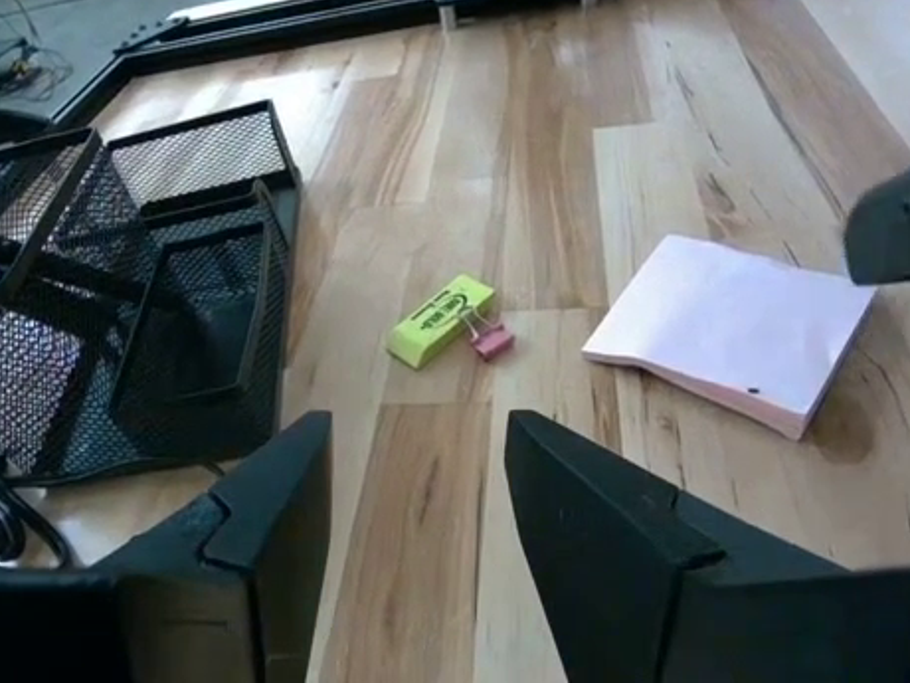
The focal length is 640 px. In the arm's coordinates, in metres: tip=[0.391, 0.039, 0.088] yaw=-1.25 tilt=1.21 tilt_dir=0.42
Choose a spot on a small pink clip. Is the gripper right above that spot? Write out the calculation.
Small pink clip: at (491, 337)
Where the gripper would land: (498, 673)
Error right in the picture: about 0.016 m
Error up in the picture: about 0.124 m
Picture right, in the arm's axes = (cos(yaw), sin(yaw)) = (cos(-1.25), sin(-1.25)) = (0.315, -0.949)
Picture up, in the arm's axes = (-sin(yaw), cos(yaw)) = (0.949, 0.315)
Move = error right * picture right + error up * picture up = 0.016 * (0.315, -0.949) + 0.124 * (0.949, 0.315) = (0.123, 0.024) m
Target = tip + move = (0.391, 0.039) + (0.123, 0.024) = (0.514, 0.063) m
Distance to move = sqrt(0.123^2 + 0.024^2) = 0.125 m
Lined up (within 0.02 m)? 0.125 >= 0.02, so no
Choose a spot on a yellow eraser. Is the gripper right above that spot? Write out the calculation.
Yellow eraser: at (430, 327)
Where the gripper would land: (498, 673)
Error right in the picture: about -0.008 m
Error up in the picture: about 0.132 m
Picture right, in the arm's axes = (cos(yaw), sin(yaw)) = (cos(-1.25), sin(-1.25)) = (0.315, -0.949)
Picture up, in the arm's axes = (-sin(yaw), cos(yaw)) = (0.949, 0.315)
Move = error right * picture right + error up * picture up = -0.008 * (0.315, -0.949) + 0.132 * (0.949, 0.315) = (0.123, 0.049) m
Target = tip + move = (0.391, 0.039) + (0.123, 0.049) = (0.514, 0.088) m
Distance to move = sqrt(0.123^2 + 0.049^2) = 0.132 m
Lined up (within 0.02 m)? 0.132 >= 0.02, so no
